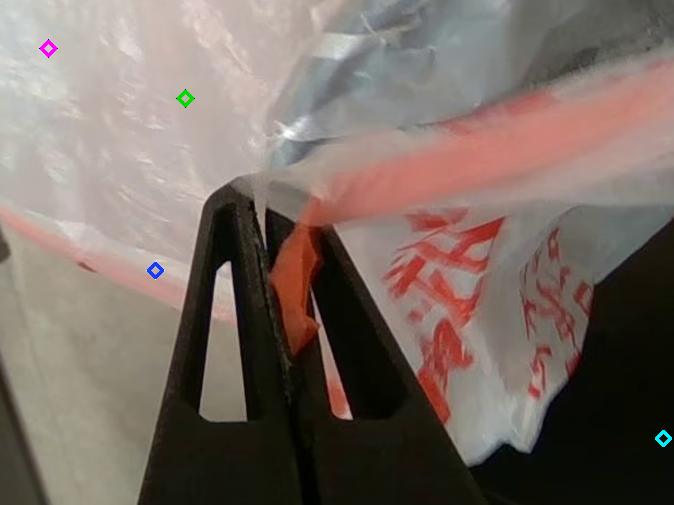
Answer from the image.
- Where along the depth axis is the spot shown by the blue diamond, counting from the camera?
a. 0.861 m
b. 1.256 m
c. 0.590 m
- c
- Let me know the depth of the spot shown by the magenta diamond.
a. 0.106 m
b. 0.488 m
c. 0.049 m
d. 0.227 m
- b
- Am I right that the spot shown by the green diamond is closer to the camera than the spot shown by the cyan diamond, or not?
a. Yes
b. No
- b
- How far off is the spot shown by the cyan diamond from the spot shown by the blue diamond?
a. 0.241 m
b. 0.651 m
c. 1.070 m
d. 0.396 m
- d
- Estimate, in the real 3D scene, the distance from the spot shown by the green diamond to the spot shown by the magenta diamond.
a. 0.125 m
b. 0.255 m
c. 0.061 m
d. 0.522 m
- a
